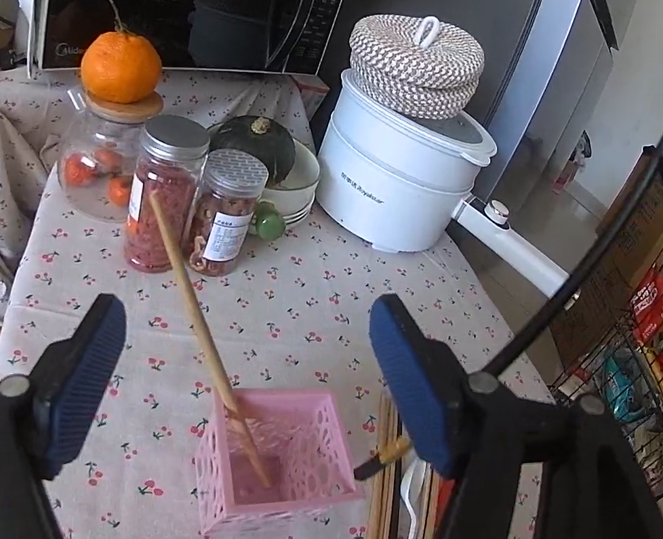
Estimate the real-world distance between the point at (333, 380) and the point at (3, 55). Approx. 56.7 centimeters.
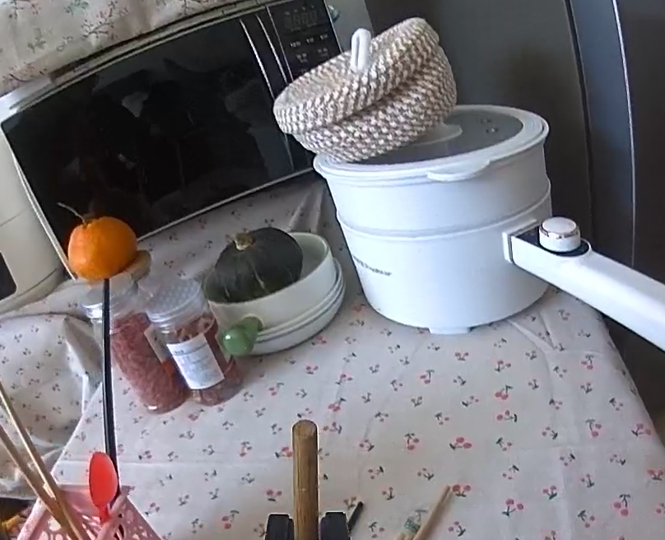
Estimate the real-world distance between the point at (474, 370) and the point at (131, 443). Approx. 35.1 centimeters.
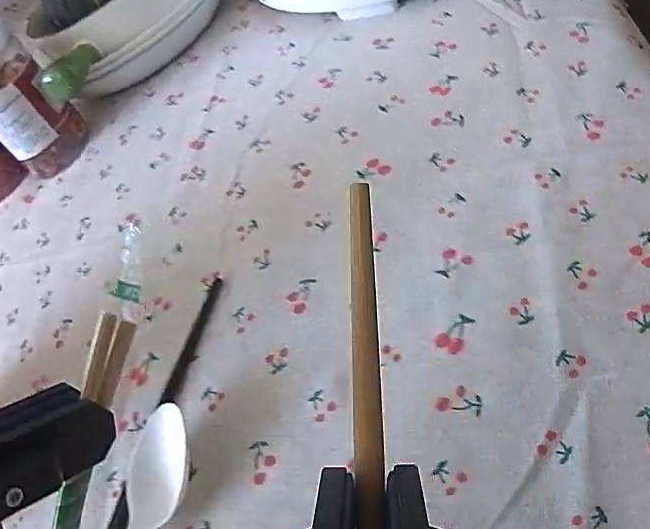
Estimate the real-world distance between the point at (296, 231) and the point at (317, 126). Approx. 7.4 centimeters.
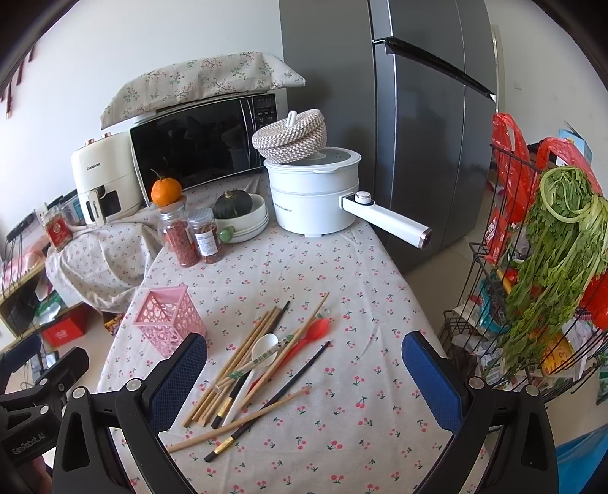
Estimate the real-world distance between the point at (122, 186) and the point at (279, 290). Approx. 62.0 centimeters.
